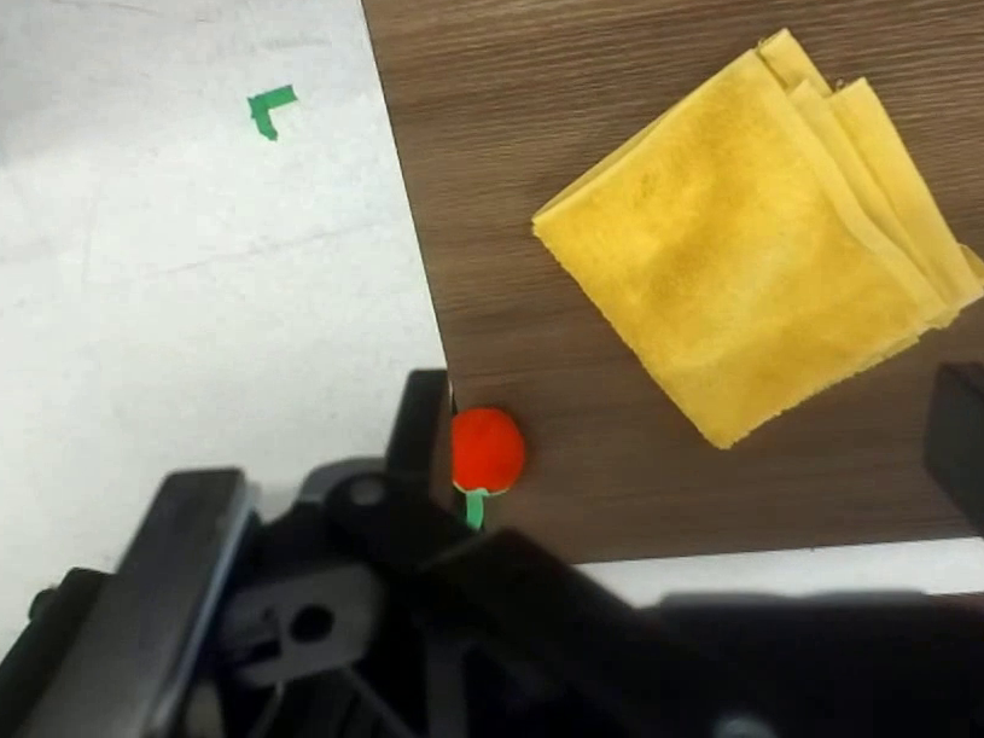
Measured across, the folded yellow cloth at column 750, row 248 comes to 18.8cm.
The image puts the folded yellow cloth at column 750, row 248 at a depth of 49.5cm.
